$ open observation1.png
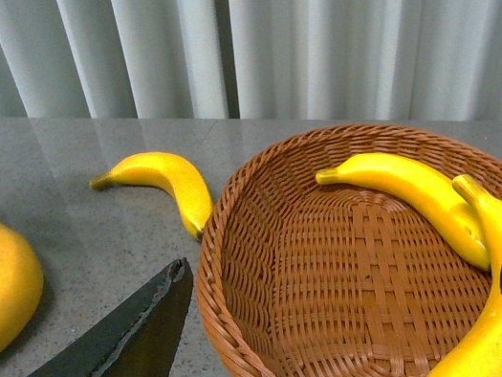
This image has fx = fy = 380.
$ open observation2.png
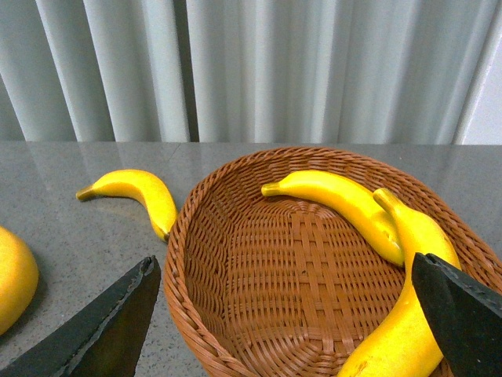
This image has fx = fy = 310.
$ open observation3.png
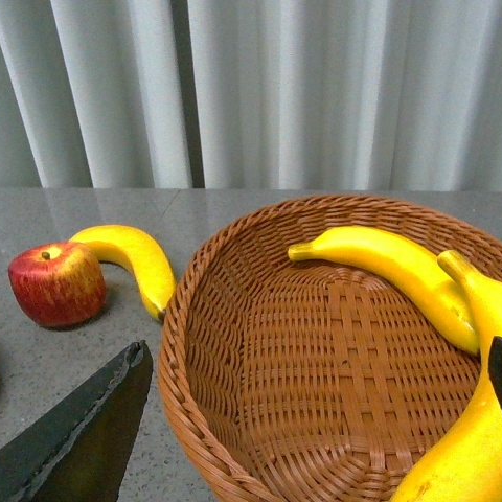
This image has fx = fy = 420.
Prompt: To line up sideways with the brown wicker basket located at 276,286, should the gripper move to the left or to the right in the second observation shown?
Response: right

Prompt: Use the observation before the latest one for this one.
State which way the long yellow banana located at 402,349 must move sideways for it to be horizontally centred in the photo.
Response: left

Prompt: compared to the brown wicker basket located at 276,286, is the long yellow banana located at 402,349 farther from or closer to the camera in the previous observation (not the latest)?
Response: closer

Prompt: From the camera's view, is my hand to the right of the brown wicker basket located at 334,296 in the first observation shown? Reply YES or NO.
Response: NO

